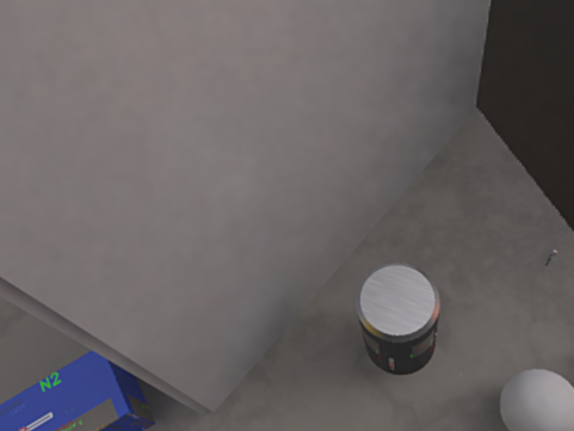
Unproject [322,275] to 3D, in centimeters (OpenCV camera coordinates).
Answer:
(3.6, 5.9, 62.8)

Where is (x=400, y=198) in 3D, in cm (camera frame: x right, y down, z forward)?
(12.1, -1.8, 67.5)

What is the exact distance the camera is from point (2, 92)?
0.789 ft

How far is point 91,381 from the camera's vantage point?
575 mm

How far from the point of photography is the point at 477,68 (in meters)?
0.640

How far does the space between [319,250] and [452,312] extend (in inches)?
5.78

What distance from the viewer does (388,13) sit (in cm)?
43.6

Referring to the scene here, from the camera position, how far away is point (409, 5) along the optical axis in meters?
0.453

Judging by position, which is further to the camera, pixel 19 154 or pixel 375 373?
pixel 375 373

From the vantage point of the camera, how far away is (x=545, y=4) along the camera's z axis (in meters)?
1.119

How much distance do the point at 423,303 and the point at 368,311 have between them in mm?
43

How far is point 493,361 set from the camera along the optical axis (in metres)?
0.583

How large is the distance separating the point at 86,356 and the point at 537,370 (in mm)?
401

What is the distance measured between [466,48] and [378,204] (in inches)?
6.68

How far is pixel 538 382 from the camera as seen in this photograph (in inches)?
20.16
